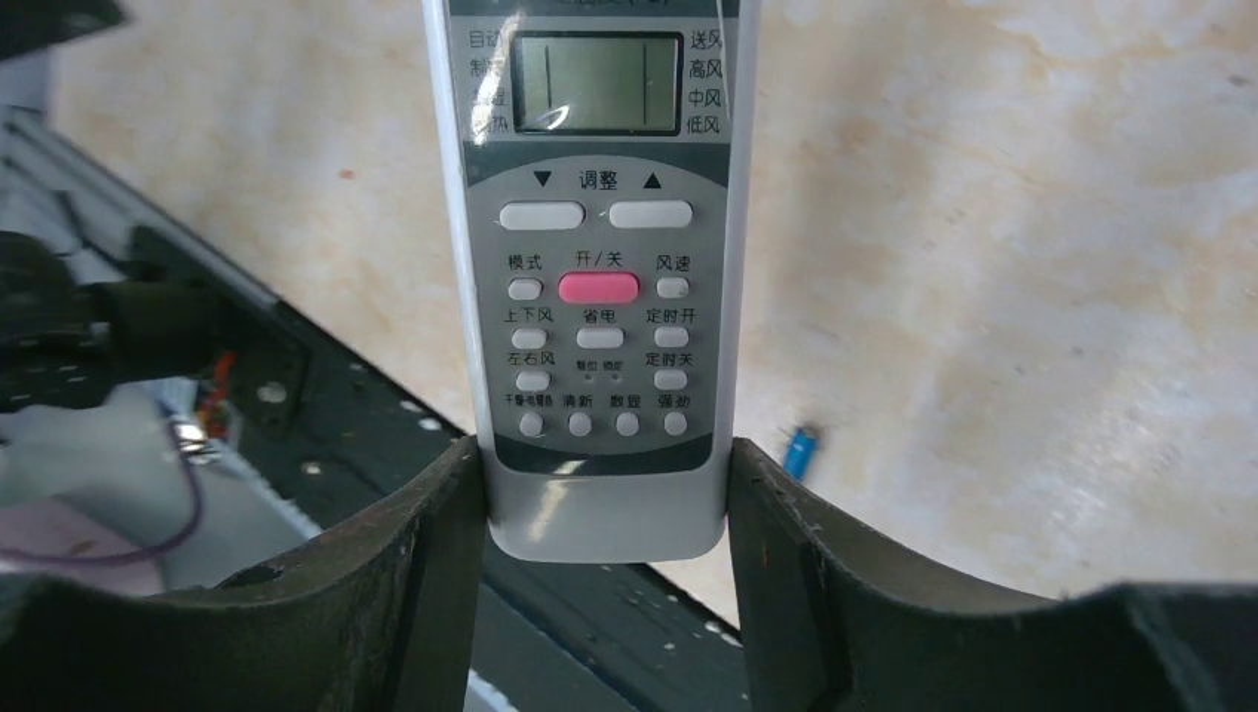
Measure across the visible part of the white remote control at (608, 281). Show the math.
Physical size ≈ 5.0 cm
Edges: (460, 281), (741, 281)
Apparent size = 741 - 460 = 281 px
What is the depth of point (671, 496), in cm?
13.4
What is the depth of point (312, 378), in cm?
39.7
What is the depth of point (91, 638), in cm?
3.7
